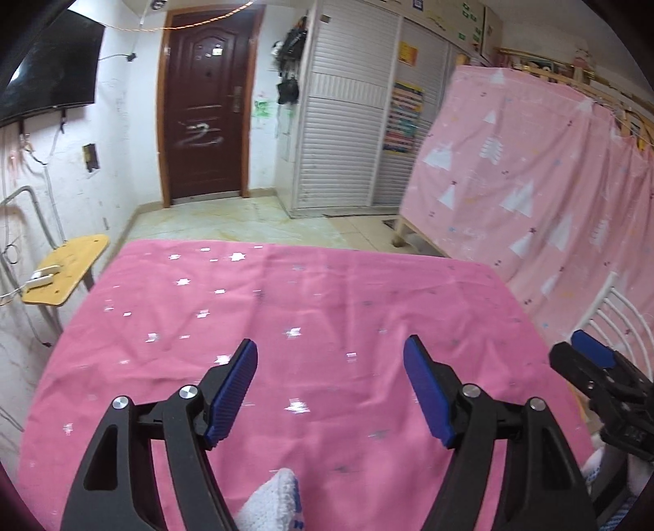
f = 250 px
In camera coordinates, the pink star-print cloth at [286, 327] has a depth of 225 mm.
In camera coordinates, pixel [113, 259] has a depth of 1324 mm.
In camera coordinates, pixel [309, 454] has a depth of 136 mm.
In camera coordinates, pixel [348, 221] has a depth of 2188 mm.
